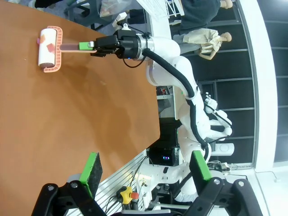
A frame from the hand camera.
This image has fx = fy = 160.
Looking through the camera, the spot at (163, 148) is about 86.8 in away.
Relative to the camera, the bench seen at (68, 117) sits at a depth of 17.6 in.
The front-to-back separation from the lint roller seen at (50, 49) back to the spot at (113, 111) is 12.6 in.
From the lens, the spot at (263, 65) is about 112.2 in away.
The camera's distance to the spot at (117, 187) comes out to 31.1 in.
